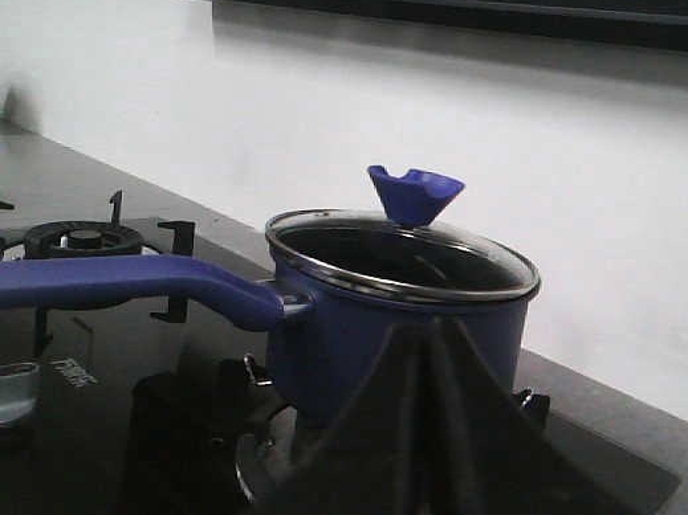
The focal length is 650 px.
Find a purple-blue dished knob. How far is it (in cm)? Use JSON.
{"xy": [416, 196], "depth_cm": 39.0}
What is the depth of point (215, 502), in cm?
37.3
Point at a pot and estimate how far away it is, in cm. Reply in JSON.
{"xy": [349, 299], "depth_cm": 33.5}
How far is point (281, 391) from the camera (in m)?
0.370
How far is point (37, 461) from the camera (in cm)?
38.3
